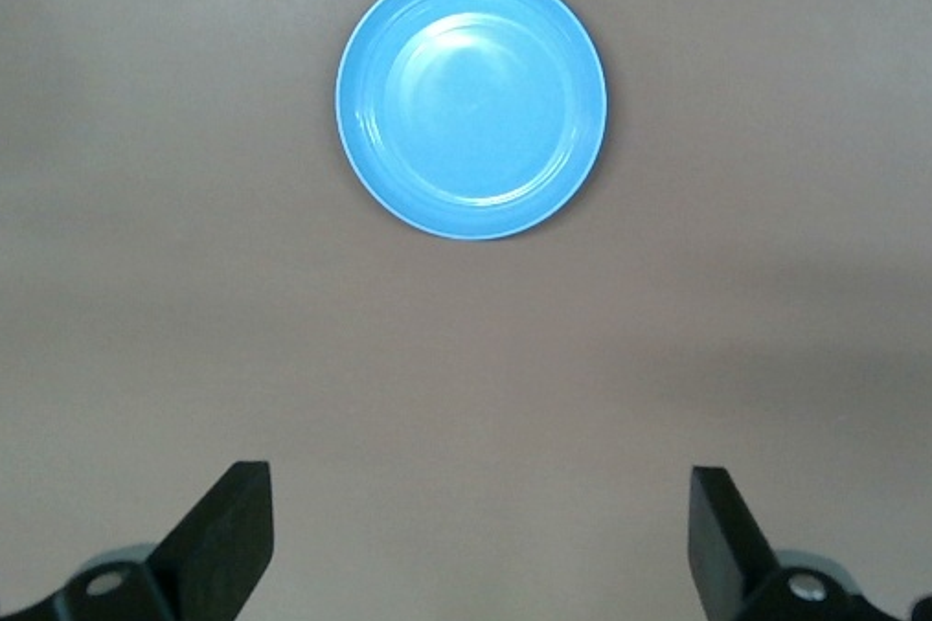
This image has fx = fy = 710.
As seen by the hand camera, should the hand move up or down to line up on the light-blue plate @ 469,100? Format: JSON -> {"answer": "up"}
Should the end effector go left or right so it's aligned with the light-blue plate @ 469,100? Format: JSON -> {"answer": "left"}
Along the approach axis only, how far from the fingertips to the light-blue plate @ 469,100, in inches? Format: JSON -> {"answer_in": 15.3}
